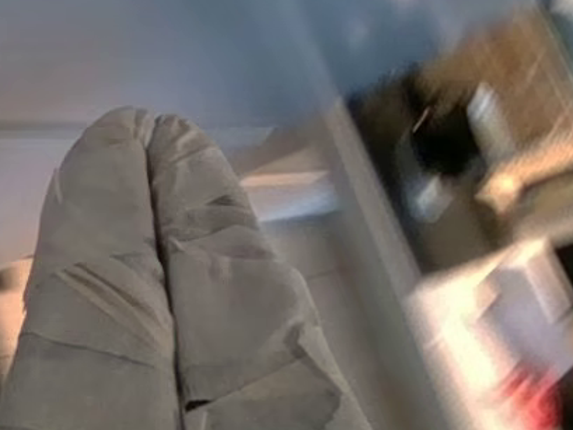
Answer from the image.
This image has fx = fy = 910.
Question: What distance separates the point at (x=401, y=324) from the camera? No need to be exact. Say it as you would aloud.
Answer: ninety centimetres

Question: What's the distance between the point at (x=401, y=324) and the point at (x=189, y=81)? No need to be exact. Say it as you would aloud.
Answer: thirty-four centimetres

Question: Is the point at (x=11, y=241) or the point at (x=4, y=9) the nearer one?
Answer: the point at (x=4, y=9)

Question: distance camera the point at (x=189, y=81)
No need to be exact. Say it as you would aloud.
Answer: sixty-nine centimetres

